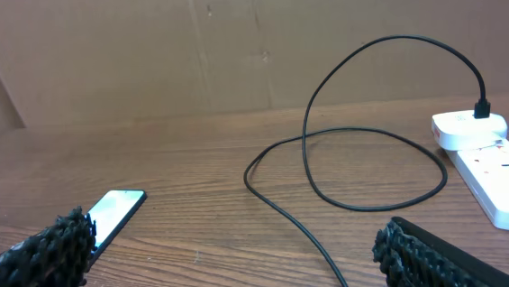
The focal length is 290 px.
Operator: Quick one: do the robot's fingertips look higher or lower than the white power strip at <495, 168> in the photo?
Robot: In the photo, the robot's fingertips appear lower than the white power strip at <495, 168>.
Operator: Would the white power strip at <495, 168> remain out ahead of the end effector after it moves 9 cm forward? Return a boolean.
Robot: true
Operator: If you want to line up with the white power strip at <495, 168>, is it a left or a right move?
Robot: Right, I think.
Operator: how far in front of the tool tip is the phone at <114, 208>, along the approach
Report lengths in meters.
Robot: Roughly 0.262 m ahead of the tips.
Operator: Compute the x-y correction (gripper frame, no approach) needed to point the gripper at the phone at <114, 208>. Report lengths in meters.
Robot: In the end effector's frame, pointing the fingers straight at the phone at <114, 208> calls for a shift of 0.190 m left and 0.219 m down.
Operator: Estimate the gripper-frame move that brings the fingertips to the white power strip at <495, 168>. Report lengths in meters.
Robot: Using the gripper's own axes, the move from the fingertips to the white power strip at <495, 168> is 0.274 m right, 0.106 m down and 0.199 m forward.
